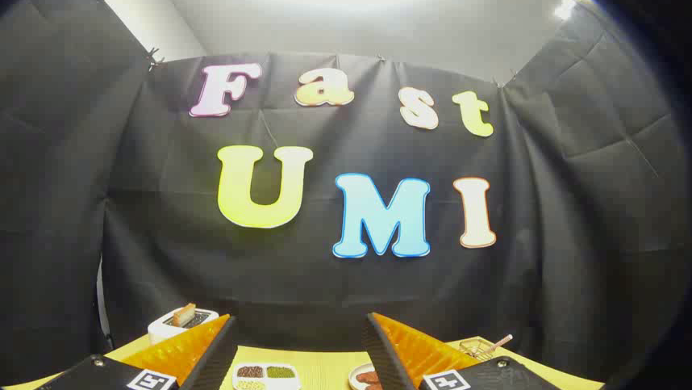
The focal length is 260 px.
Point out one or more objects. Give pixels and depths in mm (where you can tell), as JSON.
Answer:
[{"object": "wire basket", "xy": [481, 347]}, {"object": "toaster", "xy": [181, 323], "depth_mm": 415}, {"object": "small divided dish", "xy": [265, 380], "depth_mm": 414}]

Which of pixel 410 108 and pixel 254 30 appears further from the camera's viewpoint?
pixel 254 30

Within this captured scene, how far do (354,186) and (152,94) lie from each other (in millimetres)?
915

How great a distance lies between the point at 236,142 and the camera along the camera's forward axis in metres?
0.79

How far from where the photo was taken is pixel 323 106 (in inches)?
34.28

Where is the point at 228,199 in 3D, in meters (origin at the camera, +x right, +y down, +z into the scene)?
(-0.349, 0.010, 0.737)

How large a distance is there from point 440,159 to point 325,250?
531mm

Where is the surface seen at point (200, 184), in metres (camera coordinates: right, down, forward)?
(-0.448, -0.045, 0.733)

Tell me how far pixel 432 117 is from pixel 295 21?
1299 millimetres

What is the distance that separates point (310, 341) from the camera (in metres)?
0.67

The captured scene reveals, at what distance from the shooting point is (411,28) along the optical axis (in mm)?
1447

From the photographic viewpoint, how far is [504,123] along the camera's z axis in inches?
38.52

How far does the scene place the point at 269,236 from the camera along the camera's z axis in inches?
28.72

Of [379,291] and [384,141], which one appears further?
[384,141]

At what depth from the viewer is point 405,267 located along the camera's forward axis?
0.77 metres

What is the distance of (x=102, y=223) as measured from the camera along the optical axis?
2.027 ft

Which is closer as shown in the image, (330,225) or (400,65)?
(330,225)

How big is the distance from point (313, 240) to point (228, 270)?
272 mm
